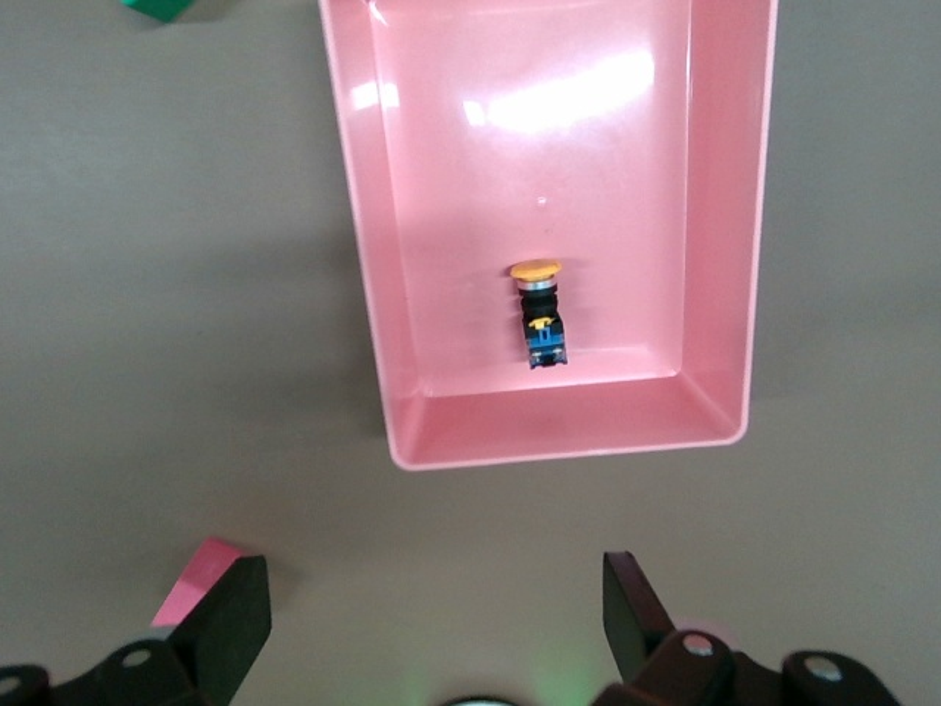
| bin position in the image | (x=369, y=265) |
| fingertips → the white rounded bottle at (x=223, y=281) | Not visible. |
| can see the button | True. |
